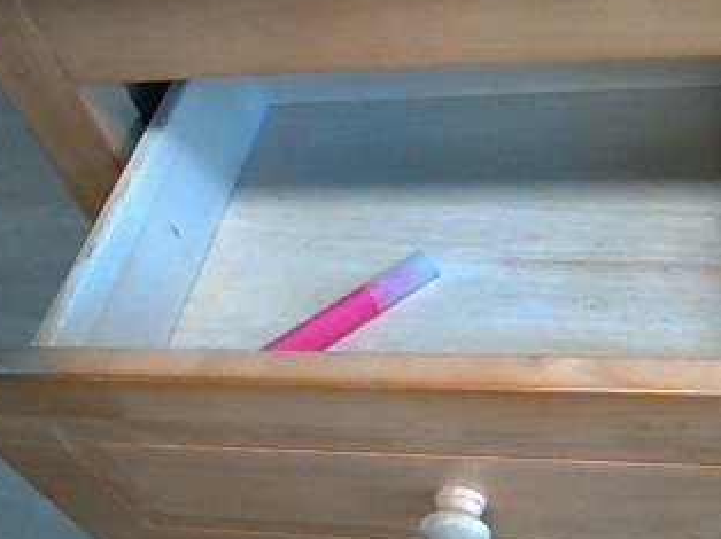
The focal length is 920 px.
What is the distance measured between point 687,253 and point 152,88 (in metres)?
0.274

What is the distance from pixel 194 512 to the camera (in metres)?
0.382

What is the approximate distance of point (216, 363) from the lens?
0.305m

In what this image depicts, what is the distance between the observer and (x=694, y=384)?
0.830 ft

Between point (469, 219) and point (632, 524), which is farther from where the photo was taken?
point (469, 219)

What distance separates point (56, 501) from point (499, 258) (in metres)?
0.230

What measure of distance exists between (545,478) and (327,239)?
0.219 m

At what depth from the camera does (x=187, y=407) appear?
31.7 cm

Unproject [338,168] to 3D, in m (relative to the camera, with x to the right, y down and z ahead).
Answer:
(-0.011, -0.055, 0.523)

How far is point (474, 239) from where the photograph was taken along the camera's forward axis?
1.521 ft

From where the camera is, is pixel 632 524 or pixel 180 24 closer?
pixel 632 524

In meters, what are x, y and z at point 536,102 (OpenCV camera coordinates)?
(0.100, -0.094, 0.522)

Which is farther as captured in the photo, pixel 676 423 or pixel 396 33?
pixel 396 33

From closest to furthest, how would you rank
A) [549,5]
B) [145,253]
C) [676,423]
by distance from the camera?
[676,423], [549,5], [145,253]

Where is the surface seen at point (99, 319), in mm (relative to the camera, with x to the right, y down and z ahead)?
(-110, 23, 409)

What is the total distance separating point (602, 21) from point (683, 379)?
15.5cm

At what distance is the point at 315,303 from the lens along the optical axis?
0.460 metres

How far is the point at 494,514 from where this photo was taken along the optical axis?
0.330 meters

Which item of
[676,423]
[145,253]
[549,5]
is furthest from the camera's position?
[145,253]

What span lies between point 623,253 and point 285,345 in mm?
167

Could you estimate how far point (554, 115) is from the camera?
0.511 metres

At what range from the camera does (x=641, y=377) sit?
0.260 m

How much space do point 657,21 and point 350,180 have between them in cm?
21.2
